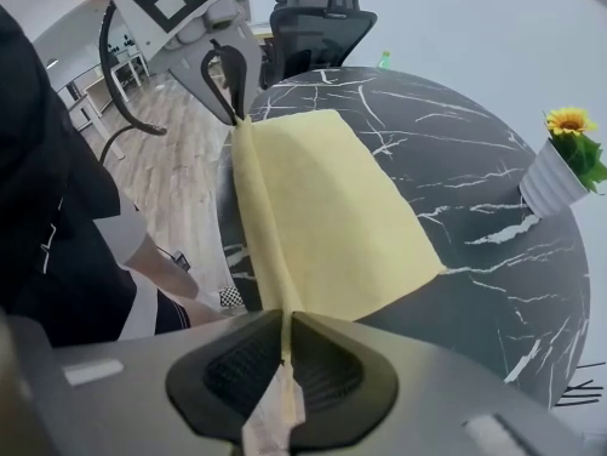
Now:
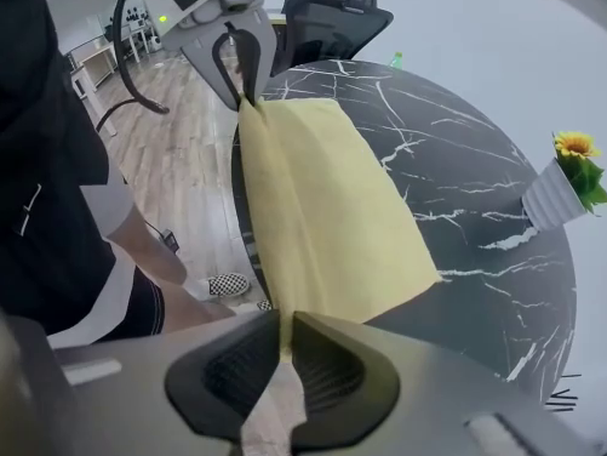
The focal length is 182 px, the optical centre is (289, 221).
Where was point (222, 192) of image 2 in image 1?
hidden
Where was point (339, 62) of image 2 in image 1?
[323, 71]
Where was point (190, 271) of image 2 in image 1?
[202, 285]
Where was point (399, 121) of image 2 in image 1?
[379, 124]
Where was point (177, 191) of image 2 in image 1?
[185, 208]
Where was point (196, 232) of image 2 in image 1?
[206, 246]
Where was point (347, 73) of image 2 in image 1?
[329, 82]
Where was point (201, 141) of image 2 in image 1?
[206, 158]
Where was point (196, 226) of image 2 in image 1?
[206, 240]
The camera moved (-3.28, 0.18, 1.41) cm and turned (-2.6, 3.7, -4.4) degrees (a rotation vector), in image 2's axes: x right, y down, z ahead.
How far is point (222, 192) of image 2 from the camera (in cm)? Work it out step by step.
In image 1: hidden, so can't triangulate
Depth: about 102.5 cm
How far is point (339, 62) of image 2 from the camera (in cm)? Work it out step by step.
In image 1: (323, 71)
Lens distortion: too large to triangulate
Depth: about 35.8 cm
